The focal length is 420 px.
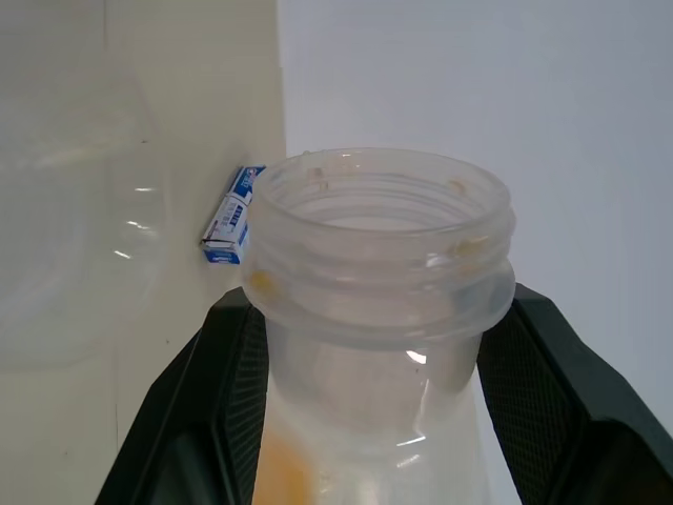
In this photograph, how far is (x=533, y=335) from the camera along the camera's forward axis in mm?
68

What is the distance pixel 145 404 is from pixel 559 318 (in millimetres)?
70

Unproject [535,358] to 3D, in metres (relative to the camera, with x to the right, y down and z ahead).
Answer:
(0.033, 0.017, 0.066)

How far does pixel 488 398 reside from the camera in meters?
0.082

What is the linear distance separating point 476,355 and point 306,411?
3.9 centimetres

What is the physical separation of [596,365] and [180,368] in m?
0.065

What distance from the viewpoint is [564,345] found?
6.6 centimetres

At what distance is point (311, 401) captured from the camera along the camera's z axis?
8.9 cm

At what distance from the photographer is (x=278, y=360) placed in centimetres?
8.3

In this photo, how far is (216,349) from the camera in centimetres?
6.7

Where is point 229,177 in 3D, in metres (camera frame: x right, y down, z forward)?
(-0.124, -0.094, 0.514)

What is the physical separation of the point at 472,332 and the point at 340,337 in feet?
0.078

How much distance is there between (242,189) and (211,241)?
0.290 feet

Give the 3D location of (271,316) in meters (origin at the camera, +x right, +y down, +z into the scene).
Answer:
(-0.010, 0.011, 0.074)

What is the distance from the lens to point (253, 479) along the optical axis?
3.09 inches

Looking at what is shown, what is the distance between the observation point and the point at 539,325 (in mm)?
69

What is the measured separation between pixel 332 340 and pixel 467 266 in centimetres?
2.8

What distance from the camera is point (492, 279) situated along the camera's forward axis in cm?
7.7
